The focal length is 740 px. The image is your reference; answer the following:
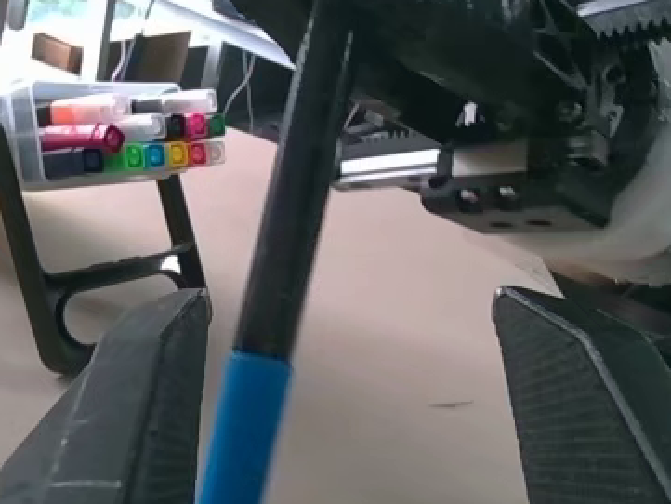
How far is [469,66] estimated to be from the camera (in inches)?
4.77

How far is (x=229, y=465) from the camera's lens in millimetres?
101

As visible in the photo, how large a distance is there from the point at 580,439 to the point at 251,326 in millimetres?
46

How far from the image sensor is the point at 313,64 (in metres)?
0.106

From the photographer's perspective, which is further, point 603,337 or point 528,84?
point 528,84

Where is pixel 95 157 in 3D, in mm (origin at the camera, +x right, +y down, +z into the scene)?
(-80, -32, 241)

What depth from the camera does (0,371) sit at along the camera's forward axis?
241 mm

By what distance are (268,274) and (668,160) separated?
117mm

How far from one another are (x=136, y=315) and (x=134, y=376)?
1.8 cm

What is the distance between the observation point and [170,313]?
0.090 meters

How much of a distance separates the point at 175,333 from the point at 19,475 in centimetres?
2.6

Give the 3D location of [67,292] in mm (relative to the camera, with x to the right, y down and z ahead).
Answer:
(-94, 14, 251)

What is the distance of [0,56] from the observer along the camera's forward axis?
51.2 centimetres

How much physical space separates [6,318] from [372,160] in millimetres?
166

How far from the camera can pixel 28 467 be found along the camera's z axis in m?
0.063

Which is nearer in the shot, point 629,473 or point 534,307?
point 629,473

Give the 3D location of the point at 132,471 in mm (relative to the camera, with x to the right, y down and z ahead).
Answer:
(-17, 19, 61)

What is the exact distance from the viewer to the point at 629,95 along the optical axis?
0.525 feet

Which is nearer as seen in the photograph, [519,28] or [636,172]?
[519,28]

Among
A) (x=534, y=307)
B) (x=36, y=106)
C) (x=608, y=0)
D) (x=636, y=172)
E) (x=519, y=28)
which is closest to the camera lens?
(x=534, y=307)

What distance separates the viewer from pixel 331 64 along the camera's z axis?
0.106 metres

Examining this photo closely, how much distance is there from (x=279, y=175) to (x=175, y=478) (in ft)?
0.161

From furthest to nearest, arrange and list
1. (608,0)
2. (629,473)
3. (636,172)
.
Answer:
(636,172), (608,0), (629,473)
